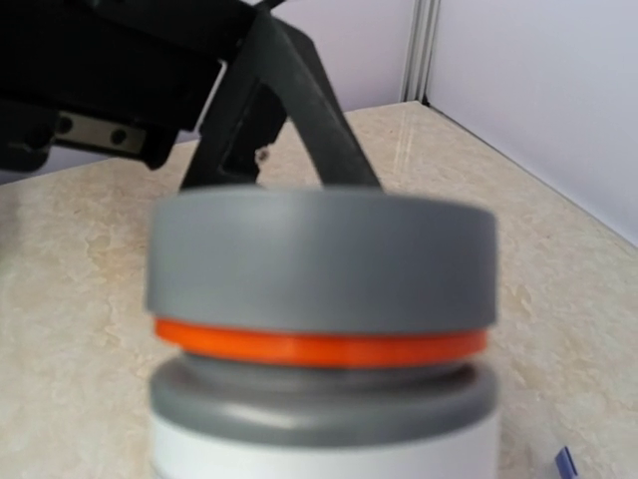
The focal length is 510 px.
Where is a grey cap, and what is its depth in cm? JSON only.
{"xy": [333, 261], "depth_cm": 5.0}
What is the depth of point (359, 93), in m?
0.88
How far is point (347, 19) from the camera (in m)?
0.78
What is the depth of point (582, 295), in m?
0.50
